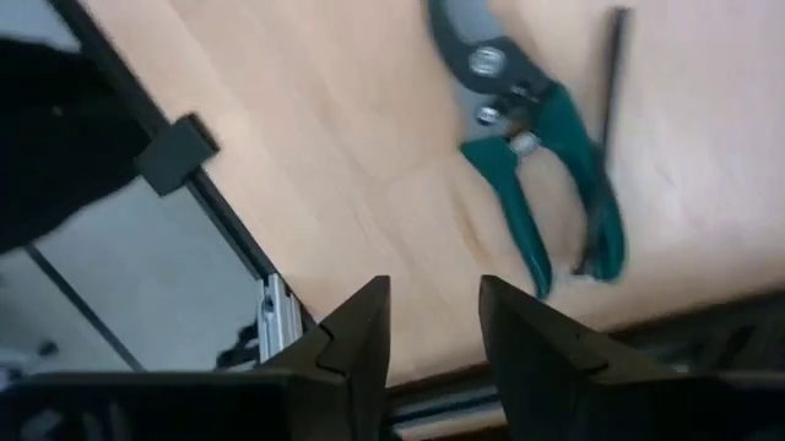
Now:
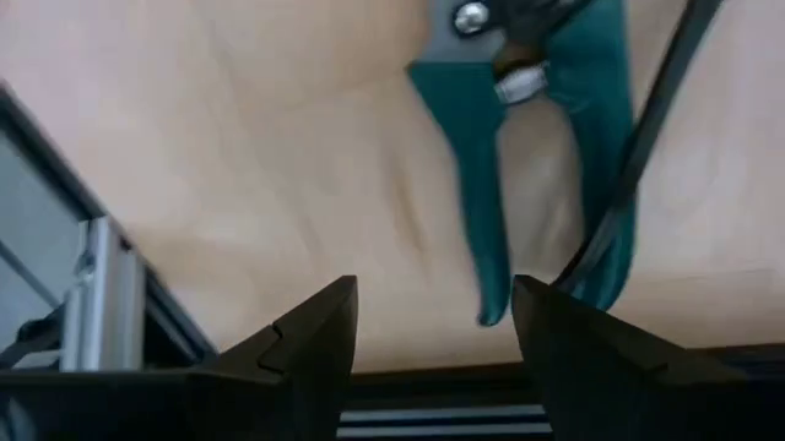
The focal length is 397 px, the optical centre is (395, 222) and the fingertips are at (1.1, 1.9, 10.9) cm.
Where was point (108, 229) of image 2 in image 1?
[278, 282]
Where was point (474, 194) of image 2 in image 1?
[513, 213]
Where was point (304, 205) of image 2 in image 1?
[404, 241]
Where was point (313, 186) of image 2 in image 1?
[409, 227]
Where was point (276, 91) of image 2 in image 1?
[382, 171]
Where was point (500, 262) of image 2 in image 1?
[541, 256]
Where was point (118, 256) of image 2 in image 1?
[285, 300]
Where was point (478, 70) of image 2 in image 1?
[499, 140]
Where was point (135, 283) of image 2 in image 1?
[295, 318]
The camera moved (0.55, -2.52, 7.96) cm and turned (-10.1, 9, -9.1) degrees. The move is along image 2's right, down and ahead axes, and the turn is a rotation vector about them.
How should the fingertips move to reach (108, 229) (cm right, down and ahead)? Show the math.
In image 1: (278, 282)
Lens distortion: small
With the camera's turn undone = (278, 282) rotated by (10.1, -9, 9.1) degrees = (205, 188)
Parallax in x = 205 - 108 = 97 px
Pixels from centre = 205 - 395 = -190 px
Depth = (focal length * move right - pixels from centre * move ahead) / parallax = (397 * 0.55 - (-190) * 7.96) / 97 = (218.35 - (-1512.4)) / 97 = 1730.75 / 97 = 17.8 cm
Right of the camera = (x - centre x) * depth / focal length = (108 - 395) * 17.8 / 397 = -12.9 cm
Down from the camera = (y - centre y) * depth / focal length = (229 - 222) * 17.8 / 397 = 0.3 cm
From the fingertips = (right, down, depth) - fingertips = (-12.9, 0.3, 17.8) - (1.1, 1.9, 10.9) = (-14.0, -1.6, 6.9) cm
Would closing now pinch that exact spot? no
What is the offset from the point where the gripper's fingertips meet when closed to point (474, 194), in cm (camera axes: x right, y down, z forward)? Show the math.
In image 1: (513, 213)
Lens distortion: small
With the camera's turn undone = (513, 213) rotated by (10.1, -9, 9.1) degrees = (454, 157)
Parallax in y = 157 - 194 = -37 px
Pixels from centre = 157 - 222 = -65 px
Depth = (focal length * move down - pixels from centre * move ahead) / parallax = (397 * (-2.52) - (-65) * 7.96) / (-37) = (-1000.44 - (-517.4)) / (-37) = -483.04 / (-37) = 13.1 cm
Right of the camera = (x - centre x) * depth / focal length = (474 - 395) * 13.1 / 397 = 2.6 cm
Down from the camera = (y - centre y) * depth / focal length = (194 - 222) * 13.1 / 397 = -0.9 cm
From the fingertips = (right, down, depth) - fingertips = (2.6, -0.9, 13.1) - (1.1, 1.9, 10.9) = (1.5, -2.8, 2.2) cm
Would closing now pinch that exact spot? no
